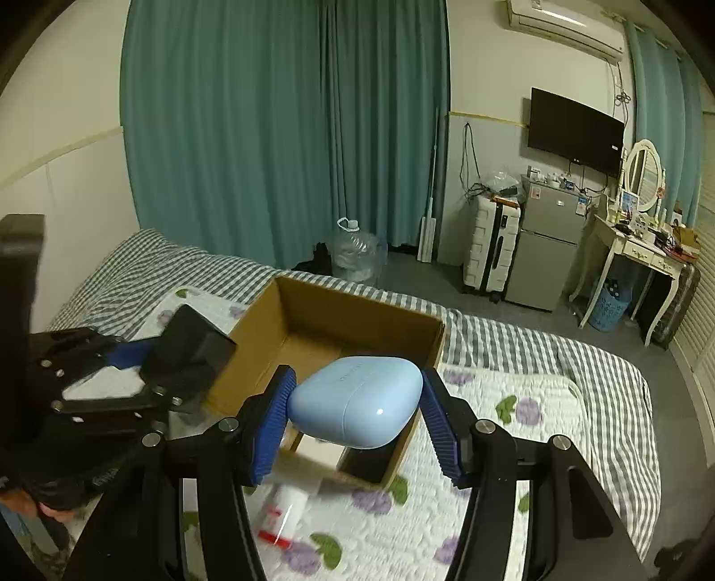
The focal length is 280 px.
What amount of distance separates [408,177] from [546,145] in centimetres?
109.3

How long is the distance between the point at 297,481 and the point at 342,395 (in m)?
0.239

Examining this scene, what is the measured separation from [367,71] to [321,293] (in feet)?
7.066

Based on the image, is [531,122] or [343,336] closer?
[343,336]

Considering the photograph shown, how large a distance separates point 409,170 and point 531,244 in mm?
1070

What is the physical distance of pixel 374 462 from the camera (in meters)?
0.273

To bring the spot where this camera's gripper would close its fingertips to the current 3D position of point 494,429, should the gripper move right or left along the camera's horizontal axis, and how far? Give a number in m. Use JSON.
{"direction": "right", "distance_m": 0.040}

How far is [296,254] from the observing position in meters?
1.939

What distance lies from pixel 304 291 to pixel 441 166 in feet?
6.071

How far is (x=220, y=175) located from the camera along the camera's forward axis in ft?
3.848

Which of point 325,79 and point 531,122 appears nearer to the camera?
point 531,122

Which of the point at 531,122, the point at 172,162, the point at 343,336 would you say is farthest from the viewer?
the point at 531,122

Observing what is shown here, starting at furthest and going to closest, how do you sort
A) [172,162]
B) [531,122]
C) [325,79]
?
[325,79] → [531,122] → [172,162]

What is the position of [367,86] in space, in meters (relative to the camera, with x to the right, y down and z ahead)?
(0.077, -1.650, 1.656)

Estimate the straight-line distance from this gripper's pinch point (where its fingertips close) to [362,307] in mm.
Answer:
198

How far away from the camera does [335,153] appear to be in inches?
78.74

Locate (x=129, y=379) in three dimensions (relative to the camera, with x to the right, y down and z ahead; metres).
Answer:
(-0.391, 0.136, 0.338)

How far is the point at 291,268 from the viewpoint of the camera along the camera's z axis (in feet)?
6.256

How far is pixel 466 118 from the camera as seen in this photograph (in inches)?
58.89

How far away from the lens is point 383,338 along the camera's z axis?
35.4 centimetres

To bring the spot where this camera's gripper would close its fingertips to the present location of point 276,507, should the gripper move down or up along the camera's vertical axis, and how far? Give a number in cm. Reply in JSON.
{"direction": "down", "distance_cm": 18.8}

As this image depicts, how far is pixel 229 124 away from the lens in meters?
1.083

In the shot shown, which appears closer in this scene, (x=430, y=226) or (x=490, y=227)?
(x=490, y=227)

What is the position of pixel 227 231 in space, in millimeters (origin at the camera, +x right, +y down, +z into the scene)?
(-704, -369, 1346)

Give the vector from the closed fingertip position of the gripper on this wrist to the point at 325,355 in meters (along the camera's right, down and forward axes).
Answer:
(-0.046, 0.044, 0.260)

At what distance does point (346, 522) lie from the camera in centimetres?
23.3

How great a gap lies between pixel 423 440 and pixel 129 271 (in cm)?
87.2
